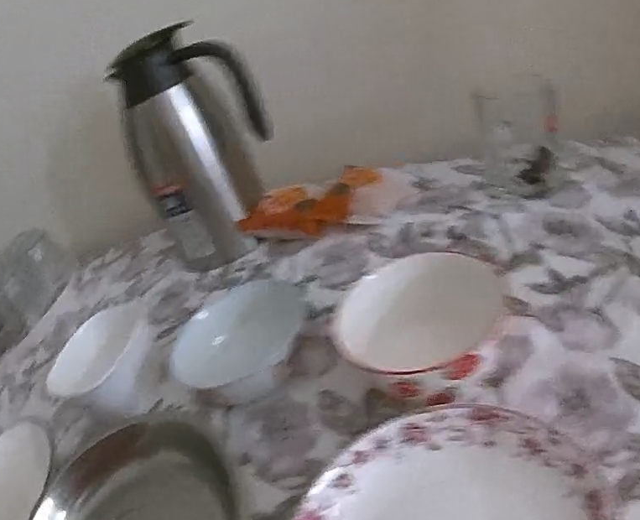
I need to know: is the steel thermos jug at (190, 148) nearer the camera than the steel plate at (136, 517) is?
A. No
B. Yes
A. No
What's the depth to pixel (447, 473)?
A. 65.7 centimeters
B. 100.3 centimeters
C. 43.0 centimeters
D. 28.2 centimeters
D. 28.2 centimeters
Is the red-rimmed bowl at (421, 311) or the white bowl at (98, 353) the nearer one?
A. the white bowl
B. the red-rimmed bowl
B. the red-rimmed bowl
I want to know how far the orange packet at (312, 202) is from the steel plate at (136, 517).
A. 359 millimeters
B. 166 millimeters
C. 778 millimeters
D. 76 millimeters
A. 359 millimeters
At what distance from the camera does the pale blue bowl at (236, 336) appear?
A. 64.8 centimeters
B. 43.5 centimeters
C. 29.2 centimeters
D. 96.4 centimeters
B. 43.5 centimeters
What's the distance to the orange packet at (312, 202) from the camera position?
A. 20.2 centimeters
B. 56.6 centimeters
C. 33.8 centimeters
B. 56.6 centimeters
